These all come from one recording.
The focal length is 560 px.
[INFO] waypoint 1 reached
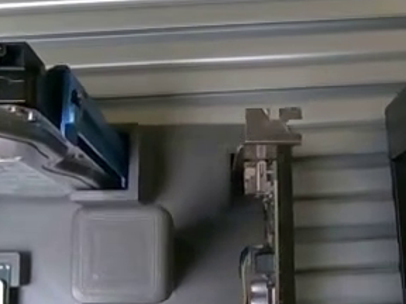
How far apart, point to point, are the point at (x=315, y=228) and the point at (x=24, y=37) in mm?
202 millimetres.
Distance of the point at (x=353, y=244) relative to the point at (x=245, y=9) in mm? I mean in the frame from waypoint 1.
149 millimetres.
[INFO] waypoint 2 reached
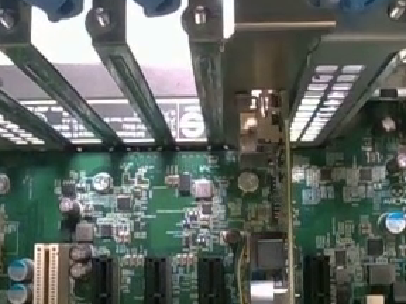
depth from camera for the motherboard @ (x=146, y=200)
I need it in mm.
223 millimetres.
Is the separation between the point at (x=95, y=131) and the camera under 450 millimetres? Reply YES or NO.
YES.
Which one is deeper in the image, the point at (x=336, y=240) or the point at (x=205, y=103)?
The point at (x=336, y=240).
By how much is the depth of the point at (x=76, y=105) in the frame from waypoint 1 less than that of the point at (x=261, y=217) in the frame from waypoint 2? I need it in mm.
34 millimetres.
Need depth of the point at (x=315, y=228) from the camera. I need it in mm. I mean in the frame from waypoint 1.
302 millimetres.
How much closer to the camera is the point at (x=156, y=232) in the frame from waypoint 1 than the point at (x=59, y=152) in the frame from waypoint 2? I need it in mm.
70 millimetres.
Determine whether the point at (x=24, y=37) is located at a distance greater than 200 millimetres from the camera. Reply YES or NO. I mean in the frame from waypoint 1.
YES.
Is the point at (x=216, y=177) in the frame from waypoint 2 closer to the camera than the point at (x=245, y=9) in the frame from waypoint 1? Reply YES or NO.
YES.
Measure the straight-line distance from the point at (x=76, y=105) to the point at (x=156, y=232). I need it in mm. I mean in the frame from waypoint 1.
55 millimetres.
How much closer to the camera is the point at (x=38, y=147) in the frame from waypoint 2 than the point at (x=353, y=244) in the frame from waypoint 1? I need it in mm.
77 millimetres.
